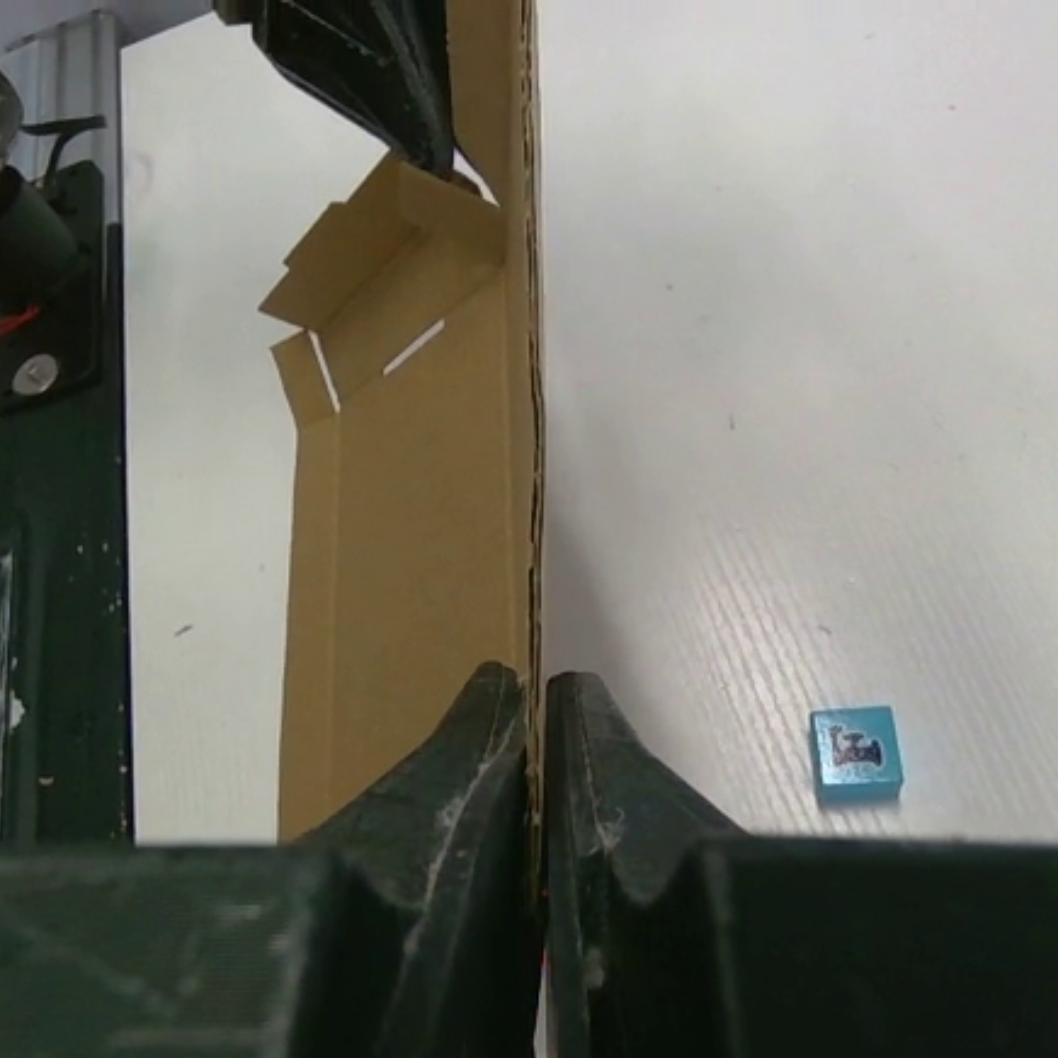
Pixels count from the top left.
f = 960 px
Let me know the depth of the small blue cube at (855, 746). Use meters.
The depth is 0.337 m.
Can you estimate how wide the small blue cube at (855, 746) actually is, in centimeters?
Approximately 2.9 cm.
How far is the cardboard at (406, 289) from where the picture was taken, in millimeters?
Approximately 373 mm.
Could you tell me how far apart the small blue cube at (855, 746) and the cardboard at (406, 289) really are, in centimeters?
roughly 24.1 cm
